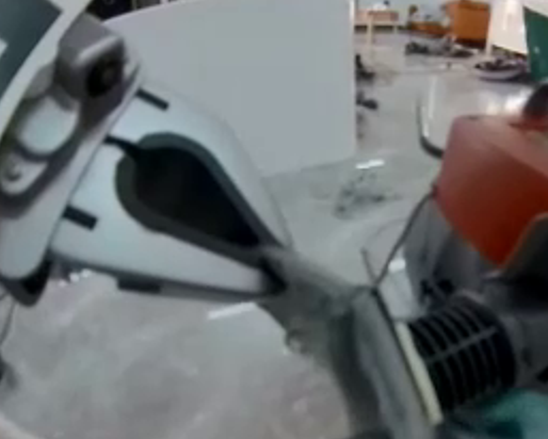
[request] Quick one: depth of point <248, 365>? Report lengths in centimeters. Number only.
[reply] 58.4
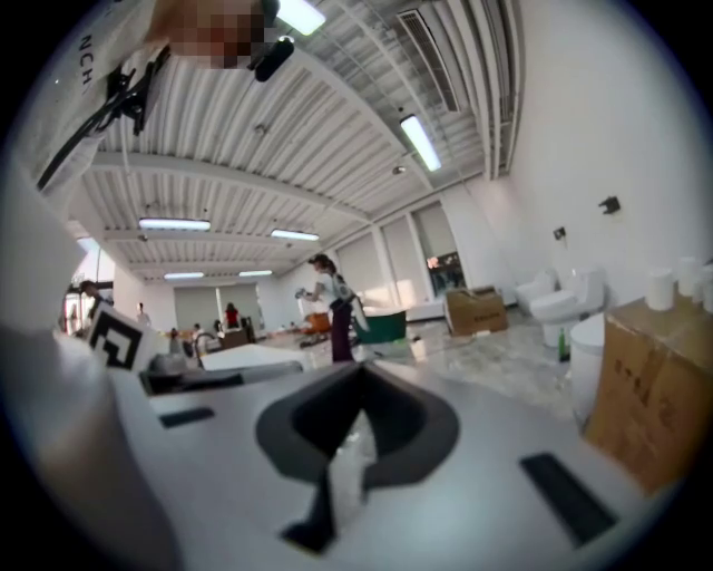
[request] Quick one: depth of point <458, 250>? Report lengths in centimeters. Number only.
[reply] 326.1
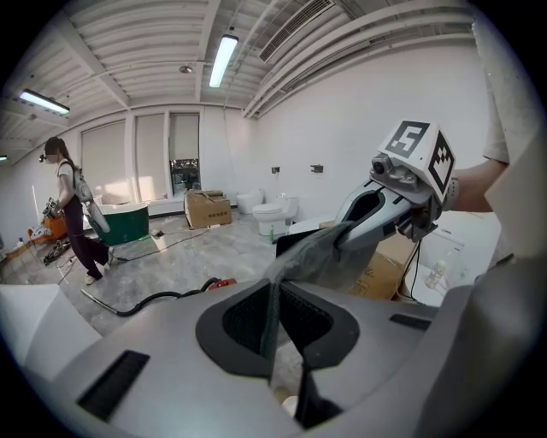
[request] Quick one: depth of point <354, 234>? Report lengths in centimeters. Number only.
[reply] 14.2
